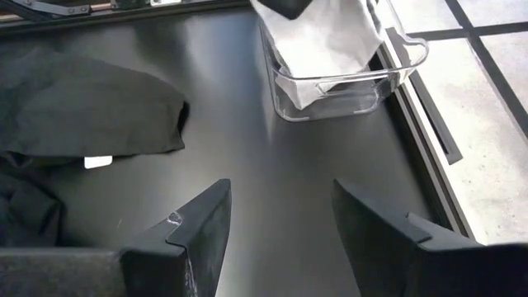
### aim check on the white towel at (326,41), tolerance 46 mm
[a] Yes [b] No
b

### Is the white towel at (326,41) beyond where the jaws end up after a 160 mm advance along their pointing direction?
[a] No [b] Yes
b

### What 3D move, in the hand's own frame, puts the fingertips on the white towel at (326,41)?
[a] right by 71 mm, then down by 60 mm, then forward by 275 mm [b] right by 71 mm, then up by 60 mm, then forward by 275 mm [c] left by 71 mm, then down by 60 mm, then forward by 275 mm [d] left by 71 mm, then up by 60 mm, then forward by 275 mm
b

